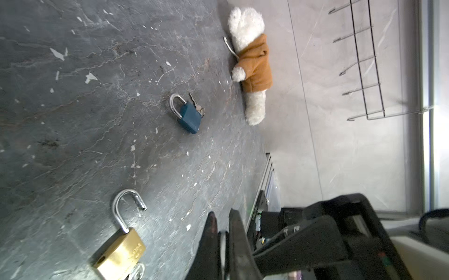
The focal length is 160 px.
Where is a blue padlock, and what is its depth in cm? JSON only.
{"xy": [189, 118], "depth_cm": 24.0}
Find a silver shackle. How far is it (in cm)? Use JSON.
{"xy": [128, 190], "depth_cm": 15.6}
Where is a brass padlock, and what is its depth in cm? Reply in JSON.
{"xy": [116, 264], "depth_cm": 13.4}
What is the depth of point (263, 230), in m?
0.405
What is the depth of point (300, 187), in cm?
69.5
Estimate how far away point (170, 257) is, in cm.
19.0
